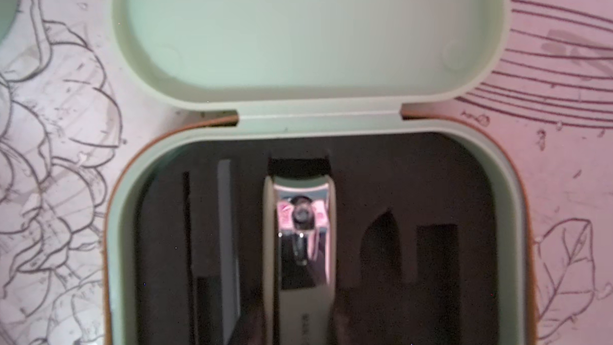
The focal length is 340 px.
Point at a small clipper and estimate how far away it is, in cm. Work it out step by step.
Location: (299, 201)
Edge pixels: (264, 303), (332, 304)
Apparent span = √((332 − 264)² + (304 − 303)²) = 68 px
Real span ≈ 1.7 cm
Distance = focal length × real span ÷ apparent span = 340 × 1.7 ÷ 68 = 8.5 cm
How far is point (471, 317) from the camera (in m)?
0.095
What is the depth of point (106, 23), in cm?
10.1
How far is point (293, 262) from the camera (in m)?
0.082
